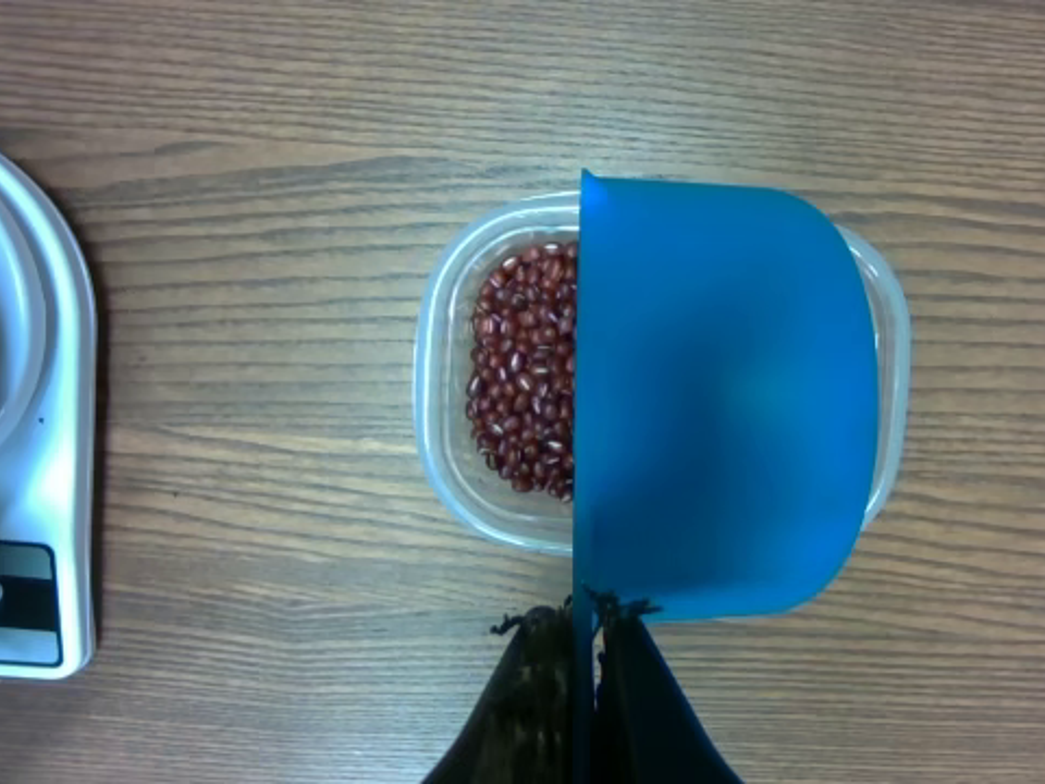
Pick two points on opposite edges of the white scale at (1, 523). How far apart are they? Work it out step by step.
Physical size ~ 20.9 cm
Edges: (4, 160), (4, 676)
Size in the image = 676 - 160 = 516 px
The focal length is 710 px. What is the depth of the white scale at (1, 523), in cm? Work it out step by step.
Depth = focal length * physical size / size in the image = 710 * 20.9 / 516 = 28.8 cm
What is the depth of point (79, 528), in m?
0.29
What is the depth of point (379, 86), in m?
0.29
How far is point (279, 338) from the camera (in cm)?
29.7
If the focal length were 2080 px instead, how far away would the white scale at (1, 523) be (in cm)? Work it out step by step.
Depth = focal length * physical size / size in the image = 2080 * 20.9 / 516 = 84.2 cm
